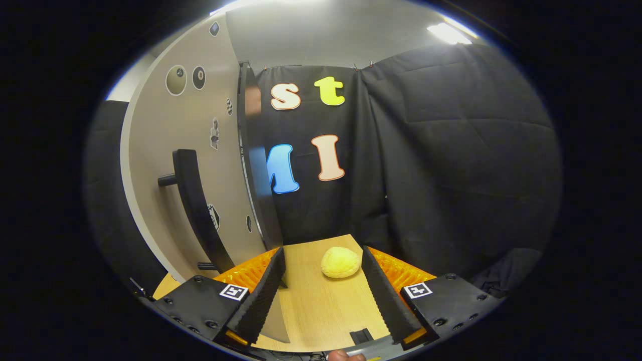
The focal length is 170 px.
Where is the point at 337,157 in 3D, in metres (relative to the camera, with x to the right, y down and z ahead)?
(0.088, -0.182, 0.934)

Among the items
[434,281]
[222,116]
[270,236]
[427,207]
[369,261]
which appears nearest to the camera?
[434,281]

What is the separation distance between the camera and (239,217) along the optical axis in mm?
283

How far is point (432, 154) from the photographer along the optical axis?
61.8 centimetres

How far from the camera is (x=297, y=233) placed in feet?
3.051

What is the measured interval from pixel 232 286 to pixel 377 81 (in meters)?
1.162

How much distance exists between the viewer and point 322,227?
0.964 metres

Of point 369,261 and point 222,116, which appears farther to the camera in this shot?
point 222,116

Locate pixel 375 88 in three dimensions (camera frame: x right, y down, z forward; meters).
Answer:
(0.340, -0.691, 0.812)

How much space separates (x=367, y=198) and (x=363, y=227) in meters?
0.234

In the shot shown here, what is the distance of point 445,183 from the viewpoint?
58.9 cm

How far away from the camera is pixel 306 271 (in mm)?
618

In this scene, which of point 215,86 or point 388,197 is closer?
point 215,86

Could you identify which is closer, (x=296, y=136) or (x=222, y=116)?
(x=222, y=116)

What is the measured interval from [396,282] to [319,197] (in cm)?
85.8

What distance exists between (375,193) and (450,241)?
548 mm

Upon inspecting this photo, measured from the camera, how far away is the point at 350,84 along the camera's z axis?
3.049ft

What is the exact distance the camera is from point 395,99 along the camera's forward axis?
716 millimetres

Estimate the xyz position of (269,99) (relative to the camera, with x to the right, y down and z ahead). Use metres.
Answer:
(-0.317, -0.572, 0.796)

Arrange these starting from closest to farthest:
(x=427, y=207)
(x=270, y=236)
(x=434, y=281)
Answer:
1. (x=434, y=281)
2. (x=270, y=236)
3. (x=427, y=207)

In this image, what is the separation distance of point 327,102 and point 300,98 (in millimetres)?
176

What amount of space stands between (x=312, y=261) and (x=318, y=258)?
0.123ft

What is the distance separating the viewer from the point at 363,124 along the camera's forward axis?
0.908 metres
